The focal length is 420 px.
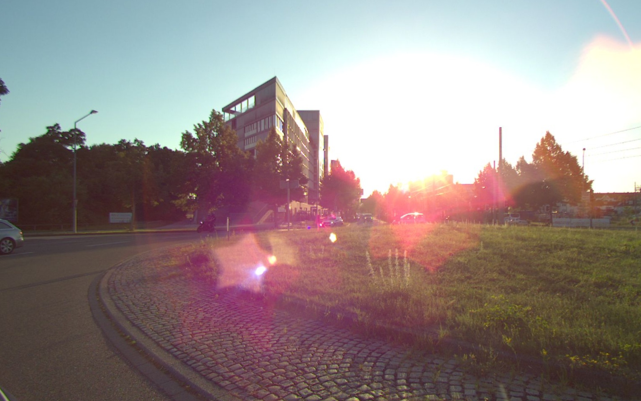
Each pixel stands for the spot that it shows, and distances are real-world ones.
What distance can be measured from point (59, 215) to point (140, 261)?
46224 millimetres

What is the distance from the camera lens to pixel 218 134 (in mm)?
47923

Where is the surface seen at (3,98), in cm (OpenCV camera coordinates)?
(-3055, -959, 4202)

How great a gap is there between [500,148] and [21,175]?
60.2 m

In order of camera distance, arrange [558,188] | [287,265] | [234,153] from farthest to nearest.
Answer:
[558,188], [234,153], [287,265]

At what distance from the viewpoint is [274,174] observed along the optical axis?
54.9 meters

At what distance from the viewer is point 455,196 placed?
78.2m

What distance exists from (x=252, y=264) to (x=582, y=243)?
9.75 metres

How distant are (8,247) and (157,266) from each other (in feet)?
30.8

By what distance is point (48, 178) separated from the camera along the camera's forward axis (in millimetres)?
58996

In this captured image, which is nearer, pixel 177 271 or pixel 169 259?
pixel 177 271

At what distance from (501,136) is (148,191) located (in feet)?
109

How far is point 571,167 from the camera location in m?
63.9

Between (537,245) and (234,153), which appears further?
(234,153)

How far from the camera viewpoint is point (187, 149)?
4852cm

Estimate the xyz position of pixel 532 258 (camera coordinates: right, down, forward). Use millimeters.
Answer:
(5010, 1326, 9597)

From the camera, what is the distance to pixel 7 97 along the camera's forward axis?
4243cm

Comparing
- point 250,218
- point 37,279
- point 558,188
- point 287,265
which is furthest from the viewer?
point 250,218

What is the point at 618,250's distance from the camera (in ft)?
34.5

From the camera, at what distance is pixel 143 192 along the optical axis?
42797 millimetres

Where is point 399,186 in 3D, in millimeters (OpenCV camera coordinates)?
(15194, -2631, 79217)

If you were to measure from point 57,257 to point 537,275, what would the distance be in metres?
15.5

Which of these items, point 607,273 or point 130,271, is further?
point 130,271
